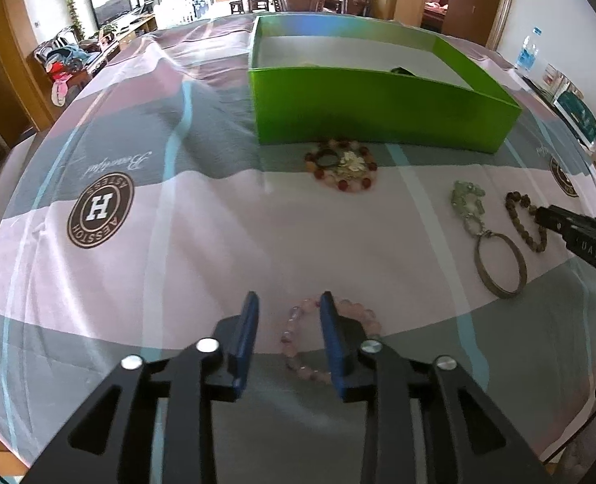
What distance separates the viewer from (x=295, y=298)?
149 millimetres

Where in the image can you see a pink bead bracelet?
(293,344)

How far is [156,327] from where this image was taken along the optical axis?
0.443ft

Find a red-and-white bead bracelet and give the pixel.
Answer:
[344,166]

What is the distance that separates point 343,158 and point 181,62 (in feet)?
1.13

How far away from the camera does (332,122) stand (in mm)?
190

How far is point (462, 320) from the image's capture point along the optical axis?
5.57 inches

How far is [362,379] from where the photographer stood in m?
0.07

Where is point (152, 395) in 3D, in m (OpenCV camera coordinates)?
(-0.045, 0.050, 0.060)

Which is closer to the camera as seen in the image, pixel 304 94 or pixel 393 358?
pixel 393 358

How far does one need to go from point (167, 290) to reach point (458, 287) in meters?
0.20

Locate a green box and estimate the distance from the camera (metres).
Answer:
[370, 96], 0.166 metres

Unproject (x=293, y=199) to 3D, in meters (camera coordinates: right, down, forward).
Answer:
(-0.003, -0.031, 0.181)

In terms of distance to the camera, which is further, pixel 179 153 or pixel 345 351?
pixel 179 153

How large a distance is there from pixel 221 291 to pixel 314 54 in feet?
1.08

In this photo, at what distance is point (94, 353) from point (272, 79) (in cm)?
22.9

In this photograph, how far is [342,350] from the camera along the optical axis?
0.08 meters

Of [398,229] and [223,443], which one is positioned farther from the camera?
[398,229]

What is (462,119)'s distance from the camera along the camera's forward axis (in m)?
0.18

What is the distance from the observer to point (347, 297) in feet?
0.49
